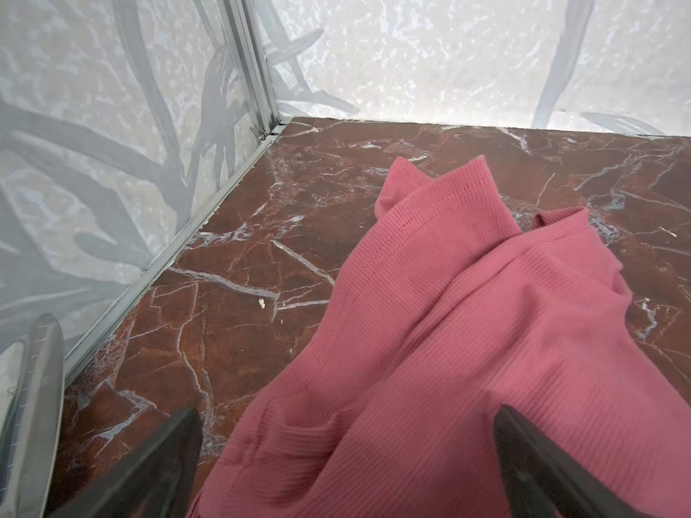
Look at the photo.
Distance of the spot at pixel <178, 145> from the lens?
Around 13.5 inches
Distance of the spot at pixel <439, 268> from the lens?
Around 5.5 inches
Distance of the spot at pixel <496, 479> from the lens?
Around 3.5 inches
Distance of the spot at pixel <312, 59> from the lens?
Around 15.9 inches
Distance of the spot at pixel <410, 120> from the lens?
Around 16.6 inches
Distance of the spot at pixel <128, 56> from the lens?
Around 10.9 inches
